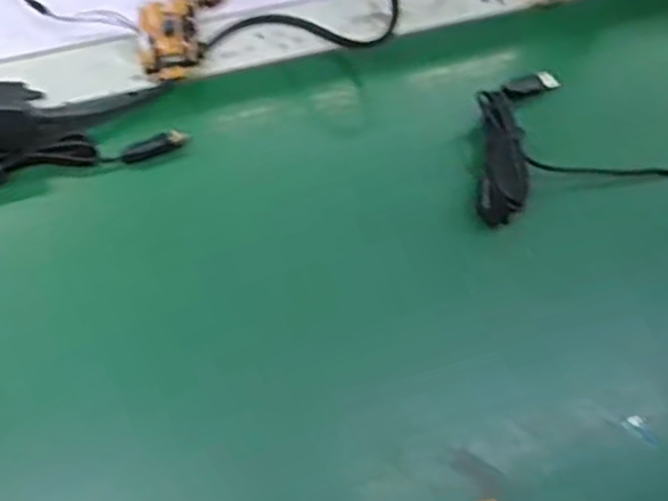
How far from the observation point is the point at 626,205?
0.550 m

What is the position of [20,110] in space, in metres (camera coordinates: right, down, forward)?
(-0.204, -0.091, 0.456)

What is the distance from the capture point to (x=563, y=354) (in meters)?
0.602

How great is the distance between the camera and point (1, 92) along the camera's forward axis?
0.463 metres

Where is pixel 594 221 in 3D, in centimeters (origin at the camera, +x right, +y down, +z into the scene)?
(16.9, -2.0, 54.9)

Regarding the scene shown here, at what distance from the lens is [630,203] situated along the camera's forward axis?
550 millimetres

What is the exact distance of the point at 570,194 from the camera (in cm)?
55.7

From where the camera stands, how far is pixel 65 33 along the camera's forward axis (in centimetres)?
54.4

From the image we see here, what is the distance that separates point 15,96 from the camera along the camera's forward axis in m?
0.463

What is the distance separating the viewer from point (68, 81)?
20.45 inches

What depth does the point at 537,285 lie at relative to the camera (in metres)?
0.592
